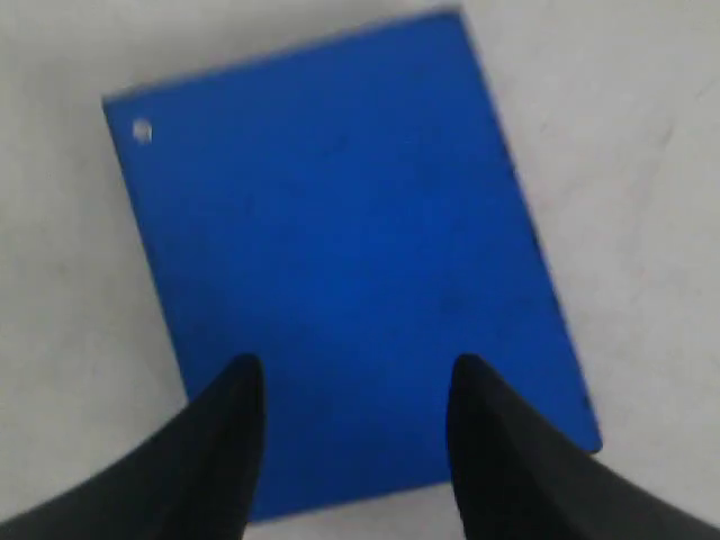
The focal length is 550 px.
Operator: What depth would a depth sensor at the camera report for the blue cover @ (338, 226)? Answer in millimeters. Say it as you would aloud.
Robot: Two hundred two millimetres.
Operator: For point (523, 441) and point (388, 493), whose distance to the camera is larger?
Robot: Point (388, 493).
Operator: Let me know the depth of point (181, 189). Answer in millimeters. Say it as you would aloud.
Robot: Two hundred six millimetres.
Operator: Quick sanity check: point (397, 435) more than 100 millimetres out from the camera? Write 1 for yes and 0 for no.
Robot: 1
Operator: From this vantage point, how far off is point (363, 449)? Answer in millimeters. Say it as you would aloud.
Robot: Two hundred four millimetres.
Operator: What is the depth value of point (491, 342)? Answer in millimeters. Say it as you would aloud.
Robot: One hundred ninety-nine millimetres.
